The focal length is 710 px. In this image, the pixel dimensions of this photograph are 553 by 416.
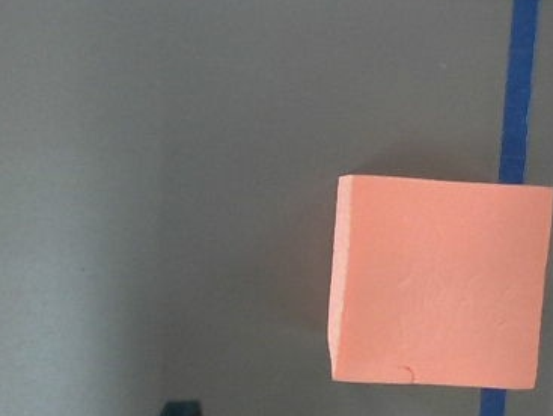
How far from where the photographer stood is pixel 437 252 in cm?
20.3

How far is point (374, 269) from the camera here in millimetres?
204

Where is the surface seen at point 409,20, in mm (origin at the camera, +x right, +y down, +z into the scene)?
(49, -69, 259)

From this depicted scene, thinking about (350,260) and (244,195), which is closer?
(350,260)

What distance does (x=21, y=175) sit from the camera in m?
0.270

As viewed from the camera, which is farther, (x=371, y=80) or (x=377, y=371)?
(x=371, y=80)

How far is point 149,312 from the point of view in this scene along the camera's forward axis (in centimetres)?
26.9

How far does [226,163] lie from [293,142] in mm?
26

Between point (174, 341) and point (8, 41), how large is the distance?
0.123m

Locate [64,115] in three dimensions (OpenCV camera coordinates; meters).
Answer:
(-0.076, -0.033, 0.268)

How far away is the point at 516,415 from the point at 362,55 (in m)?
0.150

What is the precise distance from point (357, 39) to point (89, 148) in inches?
4.15

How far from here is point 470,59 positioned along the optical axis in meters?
0.258

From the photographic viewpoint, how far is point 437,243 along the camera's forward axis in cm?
20.2

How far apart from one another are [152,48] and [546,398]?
199 mm

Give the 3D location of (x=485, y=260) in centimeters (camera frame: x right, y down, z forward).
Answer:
(6.1, 1.5, 20.2)

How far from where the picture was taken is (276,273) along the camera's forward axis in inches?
10.47

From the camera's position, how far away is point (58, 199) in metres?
0.269

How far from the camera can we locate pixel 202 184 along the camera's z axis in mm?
266

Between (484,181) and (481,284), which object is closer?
(481,284)

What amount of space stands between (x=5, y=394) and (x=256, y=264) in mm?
106
